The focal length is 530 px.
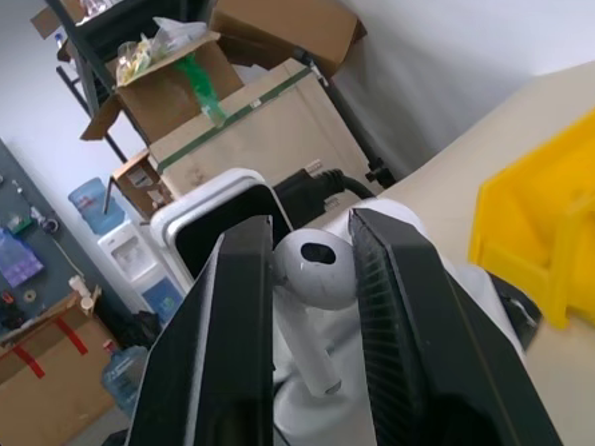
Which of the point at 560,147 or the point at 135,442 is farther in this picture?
the point at 560,147

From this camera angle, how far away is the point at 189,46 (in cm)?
101.3

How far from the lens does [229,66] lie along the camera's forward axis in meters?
1.065

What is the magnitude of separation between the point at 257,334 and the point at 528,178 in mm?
366

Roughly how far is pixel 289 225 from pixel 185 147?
0.897 metres

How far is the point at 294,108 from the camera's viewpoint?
1.088m

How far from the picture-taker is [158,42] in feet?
3.401

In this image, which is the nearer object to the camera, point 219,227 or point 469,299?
point 469,299

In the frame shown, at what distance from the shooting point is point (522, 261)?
325mm

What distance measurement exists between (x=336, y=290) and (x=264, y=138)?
3.293 ft

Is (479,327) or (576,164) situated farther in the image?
(576,164)

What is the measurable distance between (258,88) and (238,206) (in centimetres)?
92.3

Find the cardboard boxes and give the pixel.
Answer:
(277, 10)

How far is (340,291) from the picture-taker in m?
0.097

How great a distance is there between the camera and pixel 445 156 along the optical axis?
78.7 cm

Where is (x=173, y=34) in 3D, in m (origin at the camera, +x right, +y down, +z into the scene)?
(-0.252, -0.383, 1.037)

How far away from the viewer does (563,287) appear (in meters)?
0.288

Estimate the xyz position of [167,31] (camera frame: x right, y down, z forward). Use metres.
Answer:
(-0.265, -0.391, 1.044)
